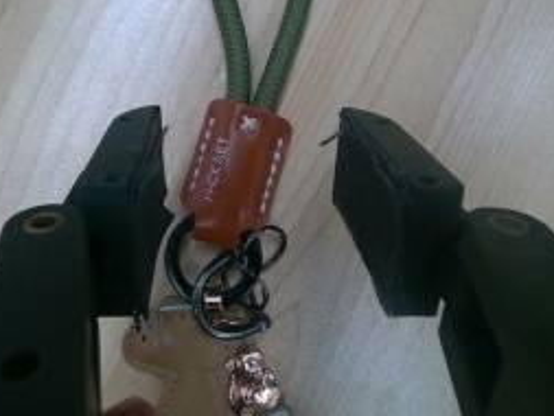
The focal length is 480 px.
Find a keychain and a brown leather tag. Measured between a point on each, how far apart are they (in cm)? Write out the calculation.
Keychain: at (191, 347), depth ~ 13.7 cm
Brown leather tag: at (241, 147), depth ~ 13.2 cm
Difference in the image plane ~ 5.9 cm
Depth difference = 13.7 - 13.2 = 0.5 cm
Distance = sqrt(difference in the image plane**2 + depth difference**2) = sqrt(5.9**2 + 0.5**2) = 5.9 cm
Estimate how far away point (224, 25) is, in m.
0.140
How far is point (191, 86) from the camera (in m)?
0.143
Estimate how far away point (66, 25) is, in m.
0.142
